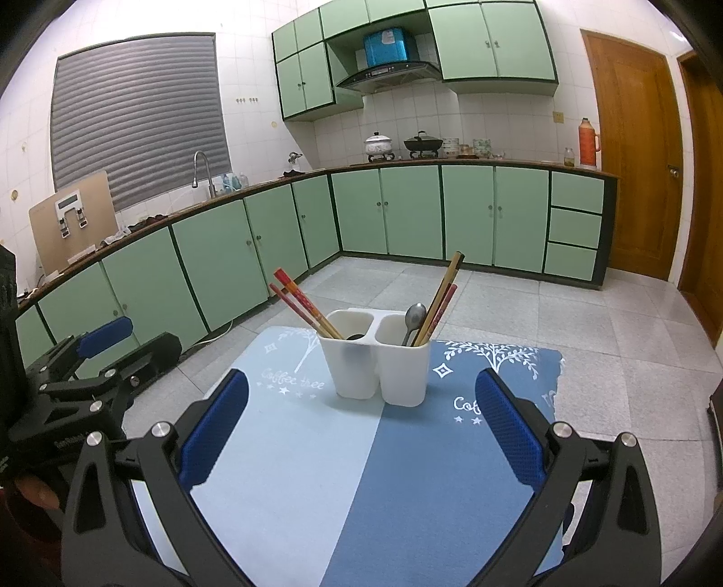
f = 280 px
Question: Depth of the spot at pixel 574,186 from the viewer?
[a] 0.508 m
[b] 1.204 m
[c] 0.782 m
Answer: [b]

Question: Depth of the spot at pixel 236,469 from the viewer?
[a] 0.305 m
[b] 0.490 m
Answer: [a]

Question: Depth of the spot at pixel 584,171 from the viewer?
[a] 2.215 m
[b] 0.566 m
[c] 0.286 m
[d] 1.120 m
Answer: [d]

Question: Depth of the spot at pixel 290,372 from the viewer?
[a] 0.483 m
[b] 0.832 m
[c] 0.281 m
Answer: [a]

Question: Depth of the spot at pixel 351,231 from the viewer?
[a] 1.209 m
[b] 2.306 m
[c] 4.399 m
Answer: [b]

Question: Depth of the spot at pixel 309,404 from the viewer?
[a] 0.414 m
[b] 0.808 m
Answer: [a]

